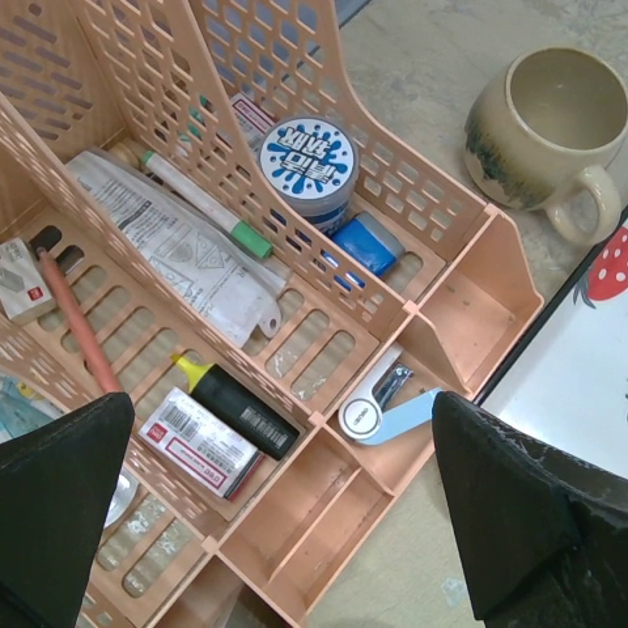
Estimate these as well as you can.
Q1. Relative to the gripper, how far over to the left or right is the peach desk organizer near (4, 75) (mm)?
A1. Left 159 mm

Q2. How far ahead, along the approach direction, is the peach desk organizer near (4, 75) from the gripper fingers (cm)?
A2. 20.7 cm

